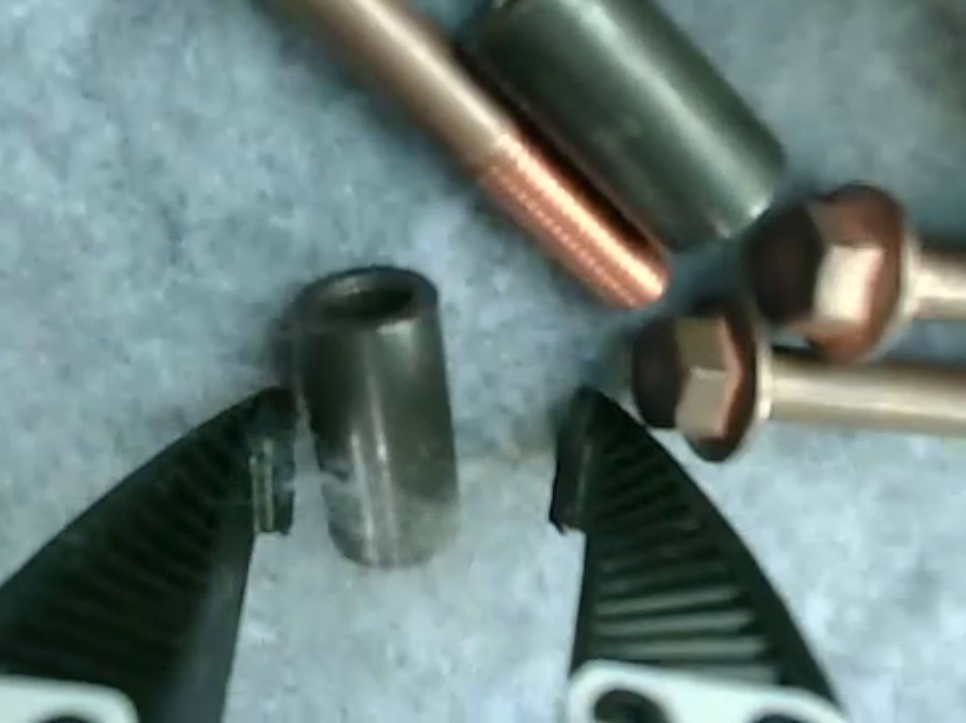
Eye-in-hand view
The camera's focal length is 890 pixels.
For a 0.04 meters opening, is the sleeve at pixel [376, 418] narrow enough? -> Yes.
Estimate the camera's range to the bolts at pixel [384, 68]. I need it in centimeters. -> 9.6 centimeters.
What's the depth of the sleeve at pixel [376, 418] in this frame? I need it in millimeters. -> 107 millimeters.
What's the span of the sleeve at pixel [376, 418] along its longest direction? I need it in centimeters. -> 3.8 centimeters.
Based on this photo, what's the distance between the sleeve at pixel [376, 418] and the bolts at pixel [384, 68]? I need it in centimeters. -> 4.1 centimeters.
